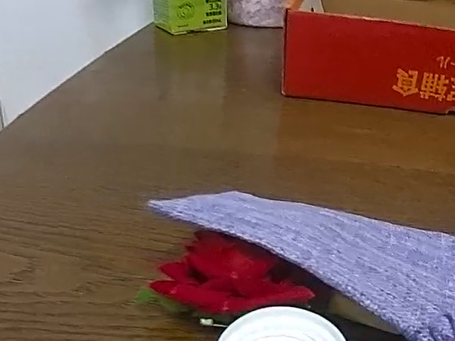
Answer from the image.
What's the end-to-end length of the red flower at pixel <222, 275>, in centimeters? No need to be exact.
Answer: 5
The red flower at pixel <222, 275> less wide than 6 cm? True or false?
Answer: True
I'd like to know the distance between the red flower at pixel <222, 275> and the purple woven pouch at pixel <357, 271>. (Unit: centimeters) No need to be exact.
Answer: 5
